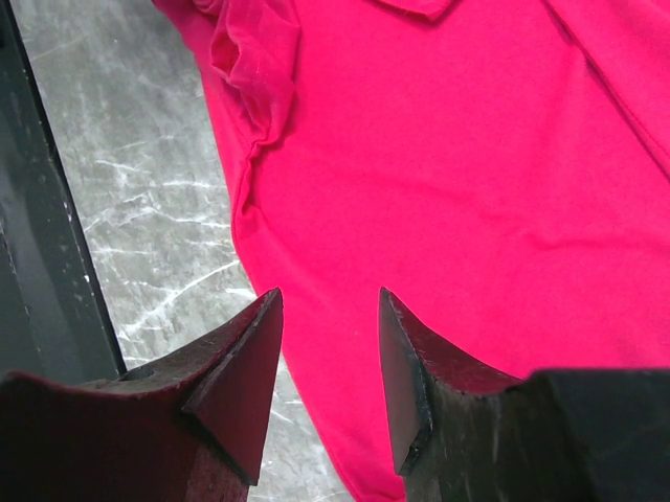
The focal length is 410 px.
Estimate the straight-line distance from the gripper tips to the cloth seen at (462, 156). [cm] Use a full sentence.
The cloth lies roughly 17.2 cm from the fingertips.
